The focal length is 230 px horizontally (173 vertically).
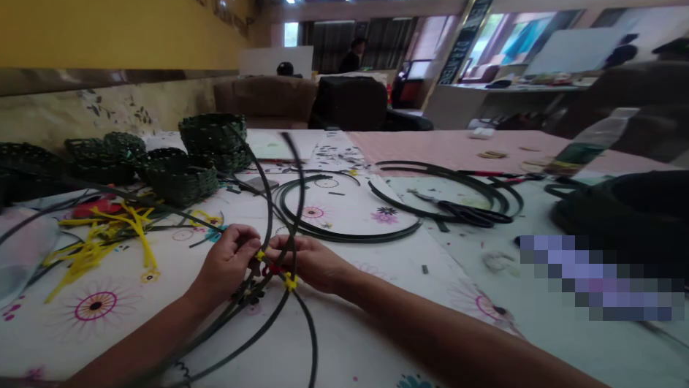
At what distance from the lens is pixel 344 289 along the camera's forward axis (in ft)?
0.911

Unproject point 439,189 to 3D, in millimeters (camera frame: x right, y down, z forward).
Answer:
(233, -14, 733)

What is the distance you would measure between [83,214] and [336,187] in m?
0.627

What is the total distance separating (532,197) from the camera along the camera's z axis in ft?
2.420

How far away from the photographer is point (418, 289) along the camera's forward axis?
37.1 centimetres

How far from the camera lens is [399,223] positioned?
0.530m

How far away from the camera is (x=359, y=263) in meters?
0.397

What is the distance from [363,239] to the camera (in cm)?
45.8

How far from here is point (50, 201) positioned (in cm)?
35.7

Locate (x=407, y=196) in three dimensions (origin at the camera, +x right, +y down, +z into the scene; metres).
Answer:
(0.144, 0.011, 0.659)

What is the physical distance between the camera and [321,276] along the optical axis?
27.7cm

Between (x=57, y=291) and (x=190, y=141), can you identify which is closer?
(x=57, y=291)

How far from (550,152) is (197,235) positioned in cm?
133.9

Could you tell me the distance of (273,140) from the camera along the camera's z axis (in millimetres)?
908

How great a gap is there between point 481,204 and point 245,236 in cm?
58.1

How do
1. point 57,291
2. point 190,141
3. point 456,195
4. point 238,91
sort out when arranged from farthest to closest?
point 238,91 → point 456,195 → point 190,141 → point 57,291

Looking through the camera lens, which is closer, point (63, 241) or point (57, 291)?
point (57, 291)

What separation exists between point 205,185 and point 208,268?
12.52 inches

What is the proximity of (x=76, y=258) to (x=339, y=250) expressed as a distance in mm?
469

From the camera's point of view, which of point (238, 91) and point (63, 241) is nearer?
point (63, 241)

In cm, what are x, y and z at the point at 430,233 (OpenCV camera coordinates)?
(15.3, 10.4, 51.7)

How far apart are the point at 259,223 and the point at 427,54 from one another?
6556 mm

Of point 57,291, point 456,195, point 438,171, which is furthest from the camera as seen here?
point 438,171
